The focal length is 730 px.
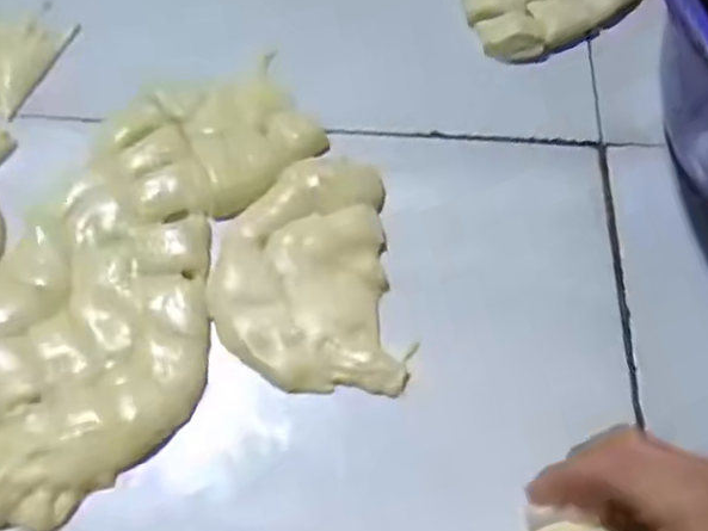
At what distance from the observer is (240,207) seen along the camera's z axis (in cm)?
47.2

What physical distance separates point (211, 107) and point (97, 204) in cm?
10.2

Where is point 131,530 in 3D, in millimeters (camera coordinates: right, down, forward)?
(-117, 140, 392)

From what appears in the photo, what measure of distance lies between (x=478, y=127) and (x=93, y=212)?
322 millimetres

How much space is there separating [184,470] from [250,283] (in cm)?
11.4

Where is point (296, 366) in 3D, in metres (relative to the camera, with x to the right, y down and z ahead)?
(-0.033, 0.058, 0.419)

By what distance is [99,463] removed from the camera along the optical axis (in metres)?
0.394

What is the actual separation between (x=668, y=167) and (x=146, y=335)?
0.357 m

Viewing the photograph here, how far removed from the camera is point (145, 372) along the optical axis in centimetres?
41.6

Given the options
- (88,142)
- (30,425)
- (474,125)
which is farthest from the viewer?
(474,125)

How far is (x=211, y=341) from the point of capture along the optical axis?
0.432 meters

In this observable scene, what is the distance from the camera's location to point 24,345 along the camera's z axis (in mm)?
424

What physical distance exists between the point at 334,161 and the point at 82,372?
0.208 m

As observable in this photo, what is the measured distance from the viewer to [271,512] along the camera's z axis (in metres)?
0.428

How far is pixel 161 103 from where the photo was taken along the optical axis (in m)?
0.511

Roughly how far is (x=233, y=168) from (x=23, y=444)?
20.4 centimetres

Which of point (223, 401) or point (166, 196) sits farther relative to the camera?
point (166, 196)

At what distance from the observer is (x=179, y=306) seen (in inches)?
17.22

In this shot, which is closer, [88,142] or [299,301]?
[299,301]

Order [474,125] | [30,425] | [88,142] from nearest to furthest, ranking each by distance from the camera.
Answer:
1. [30,425]
2. [88,142]
3. [474,125]

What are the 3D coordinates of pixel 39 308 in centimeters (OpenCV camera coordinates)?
(-18.3, 2.5, 43.7)

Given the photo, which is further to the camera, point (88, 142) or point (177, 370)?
point (88, 142)

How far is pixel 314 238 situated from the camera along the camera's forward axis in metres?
0.455
